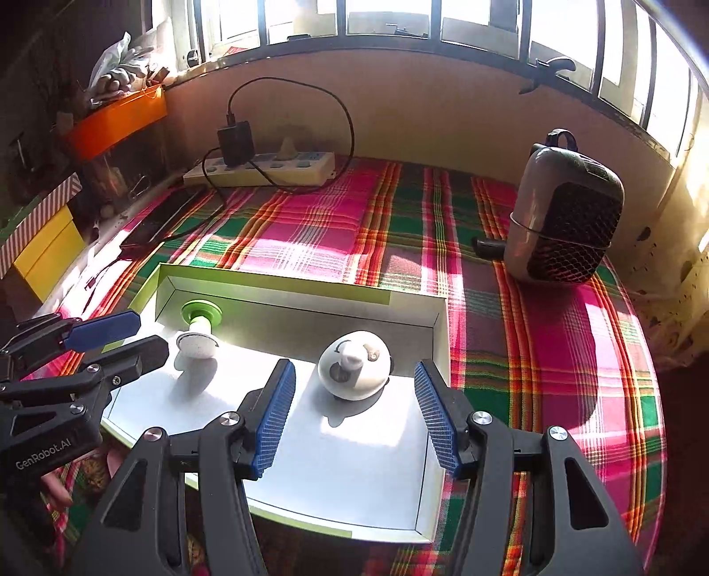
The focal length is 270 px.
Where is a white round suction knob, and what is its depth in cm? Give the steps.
Position in the image: (355, 364)
Edge pixels: (322, 383), (388, 350)
Apparent size = sqrt((388 - 322)**2 + (383 - 350)**2) = 74 px
Real size ~ 4.6 cm
Depth = focal length * real size / apparent size = 270 * 4.6 / 74 = 16.8 cm
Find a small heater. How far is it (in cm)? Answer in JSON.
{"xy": [565, 216], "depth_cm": 16.3}
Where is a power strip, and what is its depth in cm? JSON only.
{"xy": [311, 169], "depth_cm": 33.5}
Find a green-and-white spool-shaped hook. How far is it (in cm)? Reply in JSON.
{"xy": [203, 314], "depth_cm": 18.0}
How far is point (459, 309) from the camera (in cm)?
21.2
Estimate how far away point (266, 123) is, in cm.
40.1
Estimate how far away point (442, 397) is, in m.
0.087
